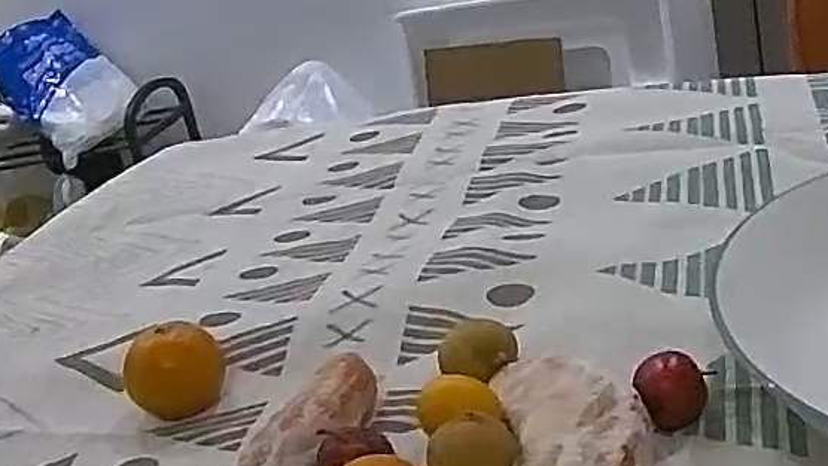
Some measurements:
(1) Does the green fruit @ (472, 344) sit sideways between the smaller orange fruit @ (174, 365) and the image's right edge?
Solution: yes
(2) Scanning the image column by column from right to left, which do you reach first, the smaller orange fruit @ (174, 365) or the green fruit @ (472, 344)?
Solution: the green fruit
